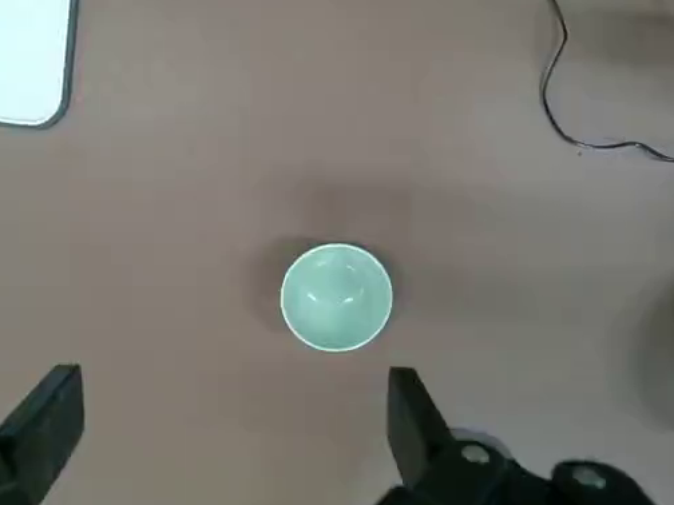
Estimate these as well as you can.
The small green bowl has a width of 121 mm.
